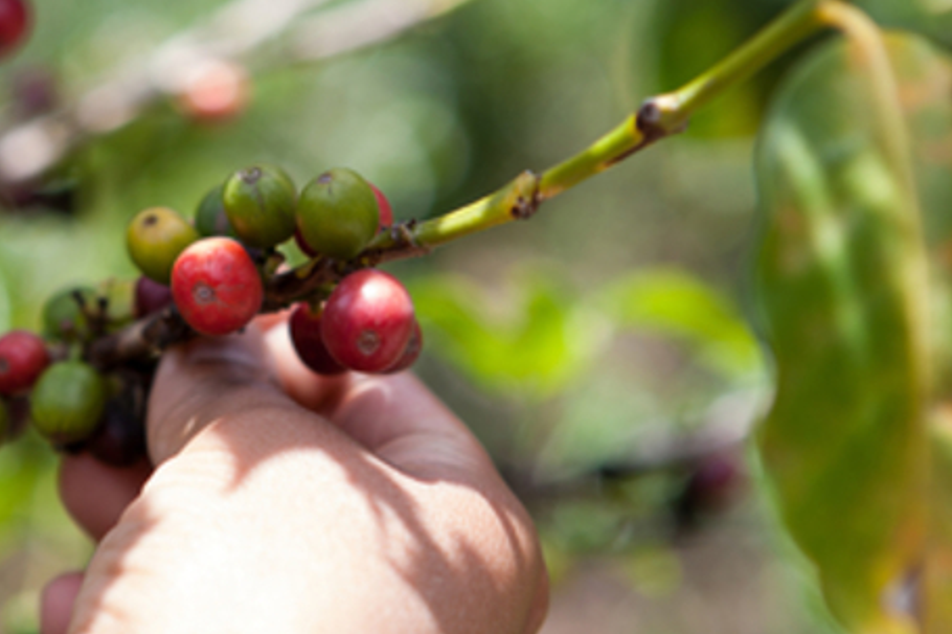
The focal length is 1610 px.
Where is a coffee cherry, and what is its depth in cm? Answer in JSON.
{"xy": [367, 321], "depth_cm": 22.9}
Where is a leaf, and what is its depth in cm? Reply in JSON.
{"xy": [921, 398], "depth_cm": 25.3}
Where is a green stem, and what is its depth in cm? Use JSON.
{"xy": [651, 111], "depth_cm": 21.8}
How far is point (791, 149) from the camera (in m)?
0.27
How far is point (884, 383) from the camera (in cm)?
25.4
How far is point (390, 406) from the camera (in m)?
0.27
